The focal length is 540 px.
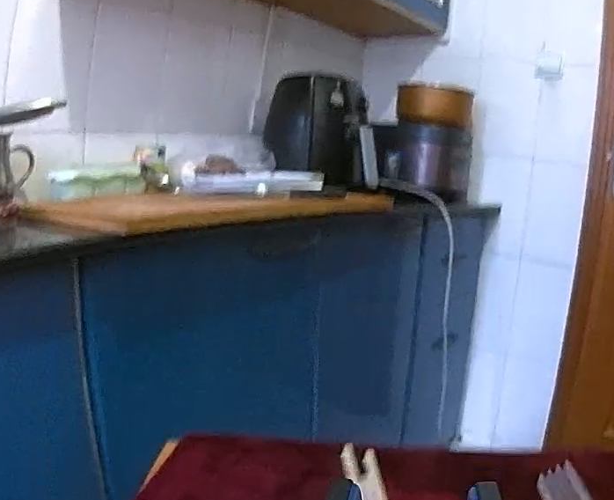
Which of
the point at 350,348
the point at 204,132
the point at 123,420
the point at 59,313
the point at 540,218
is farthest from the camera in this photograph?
the point at 540,218

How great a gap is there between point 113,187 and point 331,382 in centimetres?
59.1

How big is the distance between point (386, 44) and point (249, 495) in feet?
5.322

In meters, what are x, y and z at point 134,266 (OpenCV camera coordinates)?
(-0.227, 0.014, 0.688)

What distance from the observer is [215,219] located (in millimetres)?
725

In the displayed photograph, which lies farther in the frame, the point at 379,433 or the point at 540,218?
the point at 540,218

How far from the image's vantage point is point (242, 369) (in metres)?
0.867

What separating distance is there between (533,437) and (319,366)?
3.000 feet

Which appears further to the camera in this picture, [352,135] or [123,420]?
[352,135]

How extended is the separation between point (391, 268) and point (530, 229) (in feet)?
1.853

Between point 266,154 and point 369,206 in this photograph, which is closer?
point 369,206

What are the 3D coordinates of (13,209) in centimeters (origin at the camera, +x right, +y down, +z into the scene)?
(-53.3, -9.6, 88.3)

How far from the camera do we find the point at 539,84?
4.700 feet

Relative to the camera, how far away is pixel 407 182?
143.8 centimetres

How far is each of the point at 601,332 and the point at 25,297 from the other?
1330mm

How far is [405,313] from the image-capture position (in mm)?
1258

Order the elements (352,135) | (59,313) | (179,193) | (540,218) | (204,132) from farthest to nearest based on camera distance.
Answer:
(540,218), (204,132), (352,135), (179,193), (59,313)

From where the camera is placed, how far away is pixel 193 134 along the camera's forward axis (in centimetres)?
133.0

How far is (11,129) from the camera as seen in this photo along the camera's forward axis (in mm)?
972

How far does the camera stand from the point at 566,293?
1.430m

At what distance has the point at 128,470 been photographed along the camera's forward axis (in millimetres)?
703

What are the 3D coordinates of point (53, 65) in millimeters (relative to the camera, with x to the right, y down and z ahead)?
(-544, -403, 1016)

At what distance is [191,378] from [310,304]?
10.97 inches
